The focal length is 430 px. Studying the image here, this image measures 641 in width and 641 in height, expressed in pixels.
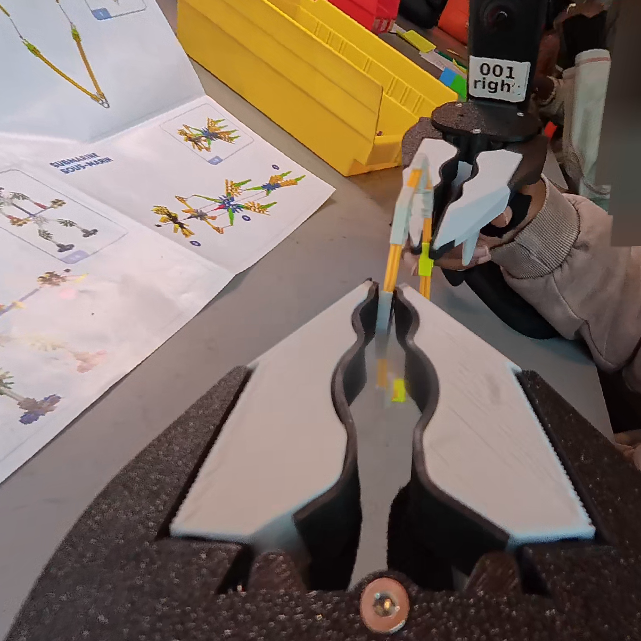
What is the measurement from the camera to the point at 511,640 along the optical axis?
45 mm

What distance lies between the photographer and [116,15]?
0.37 meters

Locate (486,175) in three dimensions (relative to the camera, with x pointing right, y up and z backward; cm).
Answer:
(9.8, 8.3, -23.6)

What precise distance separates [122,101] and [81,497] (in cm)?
30.9

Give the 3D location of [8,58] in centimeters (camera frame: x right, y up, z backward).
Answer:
(-19.2, 16.6, -31.7)

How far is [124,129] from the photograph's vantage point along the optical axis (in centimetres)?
36.7

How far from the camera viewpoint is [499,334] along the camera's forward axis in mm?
371

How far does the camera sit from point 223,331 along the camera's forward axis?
0.857 feet

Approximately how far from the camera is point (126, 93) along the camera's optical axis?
373mm

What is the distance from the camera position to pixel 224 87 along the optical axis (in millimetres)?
532

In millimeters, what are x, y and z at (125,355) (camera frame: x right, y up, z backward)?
(-91, -18, -229)

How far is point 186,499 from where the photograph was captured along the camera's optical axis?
0.238 ft

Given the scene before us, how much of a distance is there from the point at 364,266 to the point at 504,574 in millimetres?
324

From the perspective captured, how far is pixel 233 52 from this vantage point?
512 millimetres
